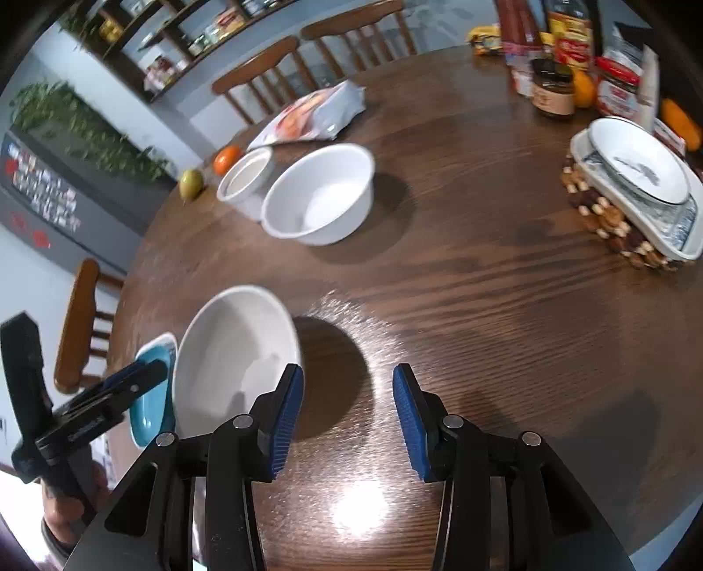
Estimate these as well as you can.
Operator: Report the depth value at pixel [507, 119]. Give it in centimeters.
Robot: Seen from the camera, pixel [507, 119] lies at a depth of 23.1 centimeters.
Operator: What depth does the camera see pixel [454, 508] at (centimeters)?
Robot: The camera is separated from pixel [454, 508] by 4.5 centimeters.
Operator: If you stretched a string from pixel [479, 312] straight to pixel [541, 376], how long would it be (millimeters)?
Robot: The actual distance between pixel [479, 312] and pixel [541, 376] is close to 65 millimeters.
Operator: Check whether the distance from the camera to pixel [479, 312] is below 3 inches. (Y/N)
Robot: N.
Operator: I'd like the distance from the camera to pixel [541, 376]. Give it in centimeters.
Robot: Relative to the camera, pixel [541, 376] sits at a depth of 14.1 centimeters.
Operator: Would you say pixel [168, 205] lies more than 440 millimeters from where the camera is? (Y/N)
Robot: Y.
